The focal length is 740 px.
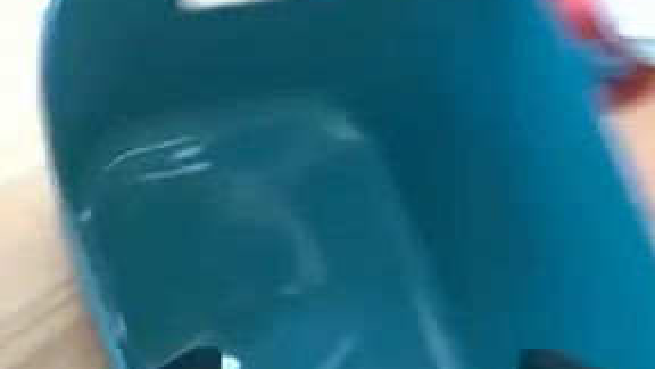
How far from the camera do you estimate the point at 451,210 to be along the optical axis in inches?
13.37

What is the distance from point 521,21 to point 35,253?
209 mm

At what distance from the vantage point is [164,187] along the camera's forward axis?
12.68 inches

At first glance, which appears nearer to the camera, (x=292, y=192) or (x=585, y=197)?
(x=585, y=197)

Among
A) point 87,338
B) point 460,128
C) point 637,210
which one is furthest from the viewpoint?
point 460,128

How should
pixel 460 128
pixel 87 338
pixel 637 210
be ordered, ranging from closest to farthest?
pixel 637 210
pixel 87 338
pixel 460 128

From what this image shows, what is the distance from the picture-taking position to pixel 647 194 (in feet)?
1.523

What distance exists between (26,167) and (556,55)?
0.698ft

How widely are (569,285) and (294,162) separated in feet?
0.455

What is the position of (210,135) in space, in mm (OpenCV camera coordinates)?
(-54, -22, 340)

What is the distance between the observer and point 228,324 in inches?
12.32

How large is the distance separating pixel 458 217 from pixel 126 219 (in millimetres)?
146

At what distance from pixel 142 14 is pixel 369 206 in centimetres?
14.9

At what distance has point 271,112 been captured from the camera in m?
0.353

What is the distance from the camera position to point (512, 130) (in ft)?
0.981

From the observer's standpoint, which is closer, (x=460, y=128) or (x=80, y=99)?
(x=80, y=99)

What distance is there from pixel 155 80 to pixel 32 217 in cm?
7.5

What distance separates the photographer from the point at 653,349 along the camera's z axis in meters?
0.251

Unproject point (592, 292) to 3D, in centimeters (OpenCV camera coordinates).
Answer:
(9.8, 4.0, 27.2)

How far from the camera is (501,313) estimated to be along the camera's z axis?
31.8 centimetres

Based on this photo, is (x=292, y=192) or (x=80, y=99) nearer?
(x=80, y=99)

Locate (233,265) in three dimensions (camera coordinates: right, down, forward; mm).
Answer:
(-42, 36, 323)

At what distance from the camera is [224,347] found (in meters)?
0.308
